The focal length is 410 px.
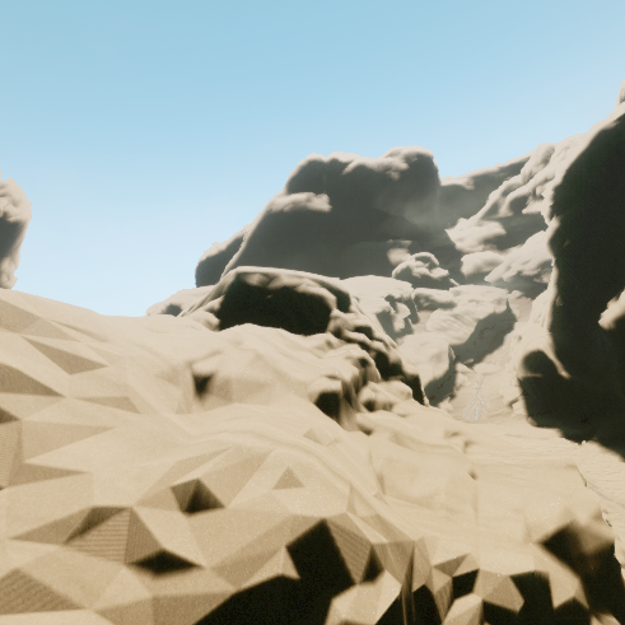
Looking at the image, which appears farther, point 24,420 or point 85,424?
point 85,424

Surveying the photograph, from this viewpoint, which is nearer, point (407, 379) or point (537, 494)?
point (537, 494)

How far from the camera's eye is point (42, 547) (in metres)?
3.12

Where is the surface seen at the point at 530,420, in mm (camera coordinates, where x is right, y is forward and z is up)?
(16628, 29917, -8201)

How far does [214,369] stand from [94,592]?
11.5 feet

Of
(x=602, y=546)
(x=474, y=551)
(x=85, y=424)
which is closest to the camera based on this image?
(x=85, y=424)

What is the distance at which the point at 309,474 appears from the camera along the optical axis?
4.18 m

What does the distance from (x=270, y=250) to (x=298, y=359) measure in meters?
74.1

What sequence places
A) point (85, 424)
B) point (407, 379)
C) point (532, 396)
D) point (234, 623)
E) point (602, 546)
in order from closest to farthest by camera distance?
point (234, 623), point (85, 424), point (602, 546), point (407, 379), point (532, 396)

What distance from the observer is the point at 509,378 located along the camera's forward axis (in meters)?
36.7

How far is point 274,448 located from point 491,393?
119 feet

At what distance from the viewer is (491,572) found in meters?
4.88

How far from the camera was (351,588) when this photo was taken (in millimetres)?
3436

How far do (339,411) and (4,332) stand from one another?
4.95 metres

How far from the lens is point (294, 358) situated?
26.2 feet

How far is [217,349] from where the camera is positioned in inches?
267

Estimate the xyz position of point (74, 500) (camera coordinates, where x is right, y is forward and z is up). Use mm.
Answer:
(-1904, 3437, -1520)

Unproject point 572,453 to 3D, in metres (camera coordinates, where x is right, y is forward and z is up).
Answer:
(15.88, 23.82, -8.59)

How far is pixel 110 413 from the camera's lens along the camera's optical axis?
455cm

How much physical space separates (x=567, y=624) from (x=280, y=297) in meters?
8.07

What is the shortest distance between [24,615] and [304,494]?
2096 mm

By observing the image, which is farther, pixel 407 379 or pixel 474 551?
pixel 407 379

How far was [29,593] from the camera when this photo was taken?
2881mm
